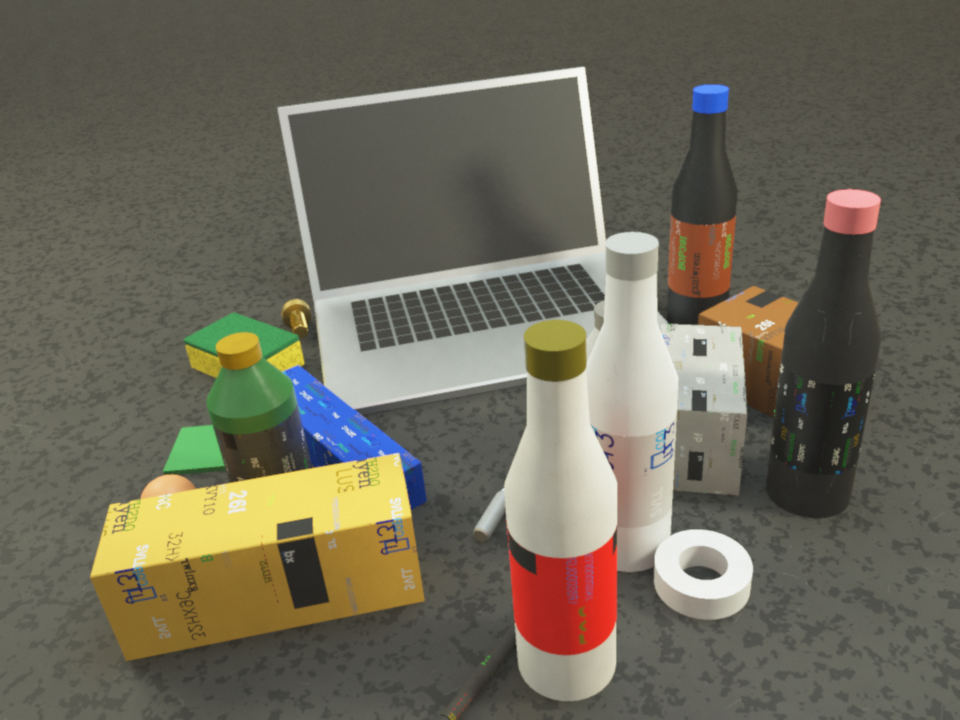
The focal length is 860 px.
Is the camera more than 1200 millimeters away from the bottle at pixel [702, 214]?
no
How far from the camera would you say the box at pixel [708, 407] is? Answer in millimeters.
~613 millimeters
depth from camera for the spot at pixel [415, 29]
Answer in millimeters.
~2352 millimeters
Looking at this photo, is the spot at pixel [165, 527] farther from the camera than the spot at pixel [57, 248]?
no
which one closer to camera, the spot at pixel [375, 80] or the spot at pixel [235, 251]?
the spot at pixel [235, 251]
